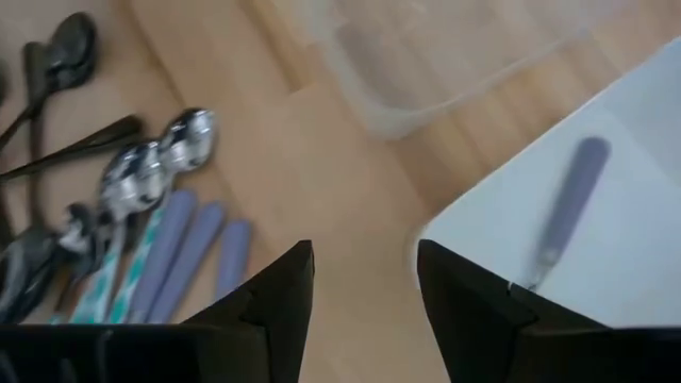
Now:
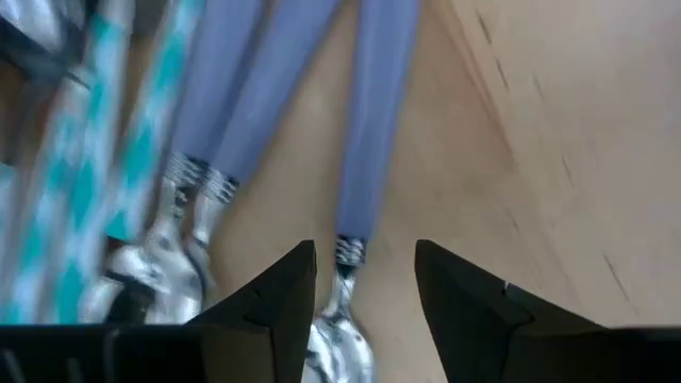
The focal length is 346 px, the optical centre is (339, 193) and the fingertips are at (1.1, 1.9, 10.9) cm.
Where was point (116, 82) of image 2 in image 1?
[112, 276]
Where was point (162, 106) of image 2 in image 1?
[132, 287]
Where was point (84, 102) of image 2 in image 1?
[97, 285]
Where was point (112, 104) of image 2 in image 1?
[109, 286]
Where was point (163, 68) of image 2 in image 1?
[134, 268]
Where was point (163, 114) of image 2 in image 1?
[132, 290]
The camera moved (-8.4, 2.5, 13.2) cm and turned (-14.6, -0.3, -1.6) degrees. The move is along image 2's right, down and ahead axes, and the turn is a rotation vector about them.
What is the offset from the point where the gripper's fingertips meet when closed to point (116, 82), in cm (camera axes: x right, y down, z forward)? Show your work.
Same point in image 1: (112, 276)
Lens distortion: small
Without the rotation = (112, 276) rotated by (14.6, 0.3, 1.6) degrees = (119, 180)
Parallax in y = 180 − 82 = 98 px
Pixels from centre = 180 − 193 = -13 px
Depth = (focal length × move down − pixels from centre × move ahead) / parallax = (346 × 2.5 − (-13) × 13.2) / 98 = (865 − (-171.6)) / 98 = 1036.6 / 98 = 10.6 cm
Right of the camera = (x − centre x) × depth / focal length = (116 − 339) × 10.6 / 346 = -6.8 cm
Down from the camera = (y − centre y) × depth / focal length = (82 − 193) × 10.6 / 346 = -3.4 cm
Offset = (right, down, depth) − fingertips = (-6.8, -3.4, 10.6) − (1.1, 1.9, 10.9) = (-7.9, -5.3, -0.3) cm
Would closing now pinch that exact spot? no
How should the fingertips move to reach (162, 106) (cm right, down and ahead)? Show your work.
Same point in image 1: (132, 287)
Lens distortion: small
Without the rotation = (132, 287) rotated by (14.6, 0.3, 1.6) degrees = (140, 191)
Parallax in y = 191 − 106 = 85 px
Pixels from centre = 191 − 193 = -2 px
Depth = (focal length × move down − pixels from centre × move ahead) / parallax = (346 × 2.5 − (-2) × 13.2) / 85 = (865 − (-26.4)) / 85 = 891.4 / 85 = 10.5 cm
Right of the camera = (x − centre x) × depth / focal length = (162 − 339) × 10.5 / 346 = -5.4 cm
Down from the camera = (y − centre y) × depth / focal length = (106 − 193) × 10.5 / 346 = -2.6 cm
Offset = (right, down, depth) − fingertips = (-5.4, -2.6, 10.5) − (1.1, 1.9, 10.9) = (-6.5, -4.5, -0.4) cm
Would closing now pinch that exact spot? no
